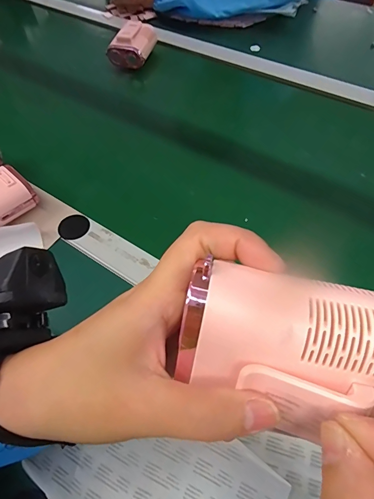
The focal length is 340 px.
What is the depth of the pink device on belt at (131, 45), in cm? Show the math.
Endpoints: (147, 23), (119, 67)
True size: about 9.6 cm
Apparent size = sqrt((147 - 119)^2 + (67 - 23)^2) = 52 px
Distance = focal length * true size / apparent size = 340 * 9.6 / 52 = 62.8 cm
